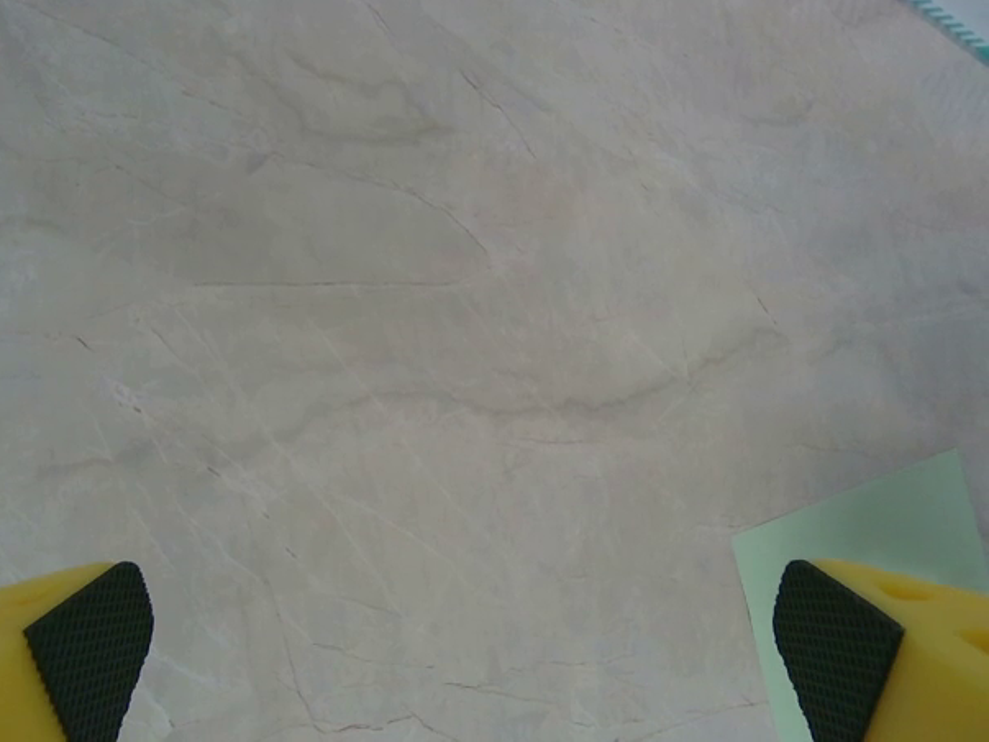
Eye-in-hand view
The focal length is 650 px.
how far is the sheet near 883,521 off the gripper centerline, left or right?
Right by 23.5cm.
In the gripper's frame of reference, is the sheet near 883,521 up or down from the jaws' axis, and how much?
Down by 16.6cm.
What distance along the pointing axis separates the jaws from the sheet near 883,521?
About 20.5cm.
